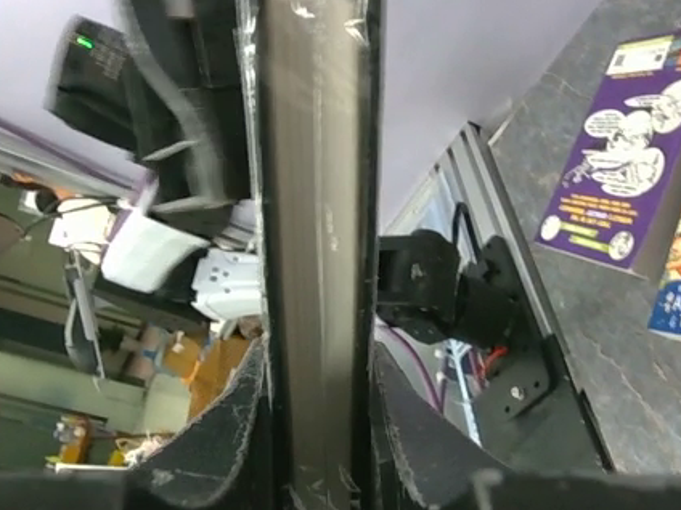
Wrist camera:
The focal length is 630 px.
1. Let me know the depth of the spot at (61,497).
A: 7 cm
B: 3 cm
B
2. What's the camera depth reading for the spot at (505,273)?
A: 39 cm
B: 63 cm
B
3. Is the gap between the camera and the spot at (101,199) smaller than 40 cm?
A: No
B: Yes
A
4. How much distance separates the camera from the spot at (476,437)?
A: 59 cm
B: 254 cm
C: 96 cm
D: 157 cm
A
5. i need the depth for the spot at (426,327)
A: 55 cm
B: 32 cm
A
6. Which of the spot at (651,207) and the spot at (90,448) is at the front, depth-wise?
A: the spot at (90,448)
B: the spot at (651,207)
B
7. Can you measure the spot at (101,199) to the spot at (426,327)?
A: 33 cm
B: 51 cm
B
